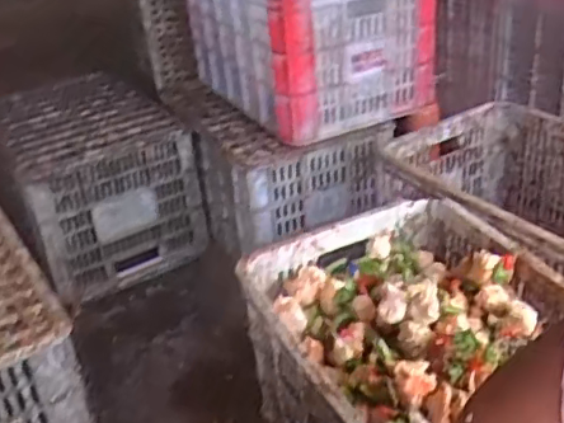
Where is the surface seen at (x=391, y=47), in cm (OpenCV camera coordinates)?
(20.7, -31.0, 132.1)

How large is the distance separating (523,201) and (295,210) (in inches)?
19.79

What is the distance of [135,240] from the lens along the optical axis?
147.1cm

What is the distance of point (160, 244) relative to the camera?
4.940ft

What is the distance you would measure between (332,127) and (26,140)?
621 mm

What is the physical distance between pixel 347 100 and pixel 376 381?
25.83 inches

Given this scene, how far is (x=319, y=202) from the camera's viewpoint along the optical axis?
1.39 meters

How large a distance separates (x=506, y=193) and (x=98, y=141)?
0.86 metres

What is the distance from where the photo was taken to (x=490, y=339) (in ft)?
2.89

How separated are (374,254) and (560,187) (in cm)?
53.3

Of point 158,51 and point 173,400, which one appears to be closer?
point 173,400

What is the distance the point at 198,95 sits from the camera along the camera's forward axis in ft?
5.20

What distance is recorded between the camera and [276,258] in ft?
3.40

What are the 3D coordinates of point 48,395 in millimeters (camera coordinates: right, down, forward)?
(-299, 236, 953)

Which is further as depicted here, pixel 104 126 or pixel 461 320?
pixel 104 126

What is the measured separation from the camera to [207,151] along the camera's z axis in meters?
1.46

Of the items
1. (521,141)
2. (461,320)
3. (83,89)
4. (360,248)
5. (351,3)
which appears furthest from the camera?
(83,89)

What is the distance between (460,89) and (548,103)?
23.1cm

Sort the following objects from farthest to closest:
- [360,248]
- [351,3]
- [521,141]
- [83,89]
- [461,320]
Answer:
[83,89] → [521,141] → [351,3] → [360,248] → [461,320]

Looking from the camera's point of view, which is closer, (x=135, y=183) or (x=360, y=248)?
(x=360, y=248)

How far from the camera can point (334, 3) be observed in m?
1.23

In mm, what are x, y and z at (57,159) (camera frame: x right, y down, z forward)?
(-427, -100, 1388)

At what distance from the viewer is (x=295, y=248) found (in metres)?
1.05
